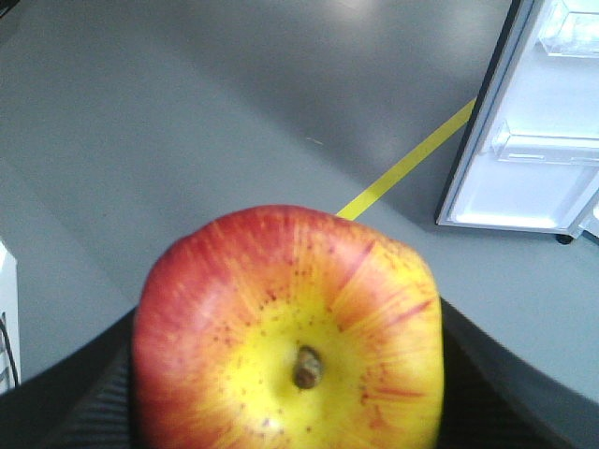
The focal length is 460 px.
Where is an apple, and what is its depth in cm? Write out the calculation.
Location: (287, 327)
Opposite edges: (134, 326), (441, 326)
Apparent size = 441 - 134 = 307 px
Actual size: about 6.2 cm
Distance from the camera = focal length * actual size / apparent size = 460 * 6.2 / 307 = 9.3 cm
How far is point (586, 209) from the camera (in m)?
1.27
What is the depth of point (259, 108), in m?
1.81
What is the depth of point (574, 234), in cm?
136.8
